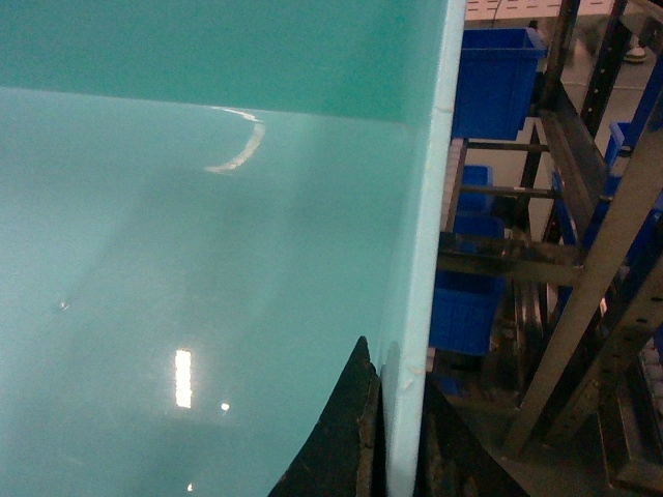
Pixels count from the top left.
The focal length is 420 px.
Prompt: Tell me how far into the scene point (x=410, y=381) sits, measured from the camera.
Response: 7.1 centimetres.

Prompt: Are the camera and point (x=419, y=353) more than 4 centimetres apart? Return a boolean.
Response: True

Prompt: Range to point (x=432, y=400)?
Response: 7.6 centimetres.

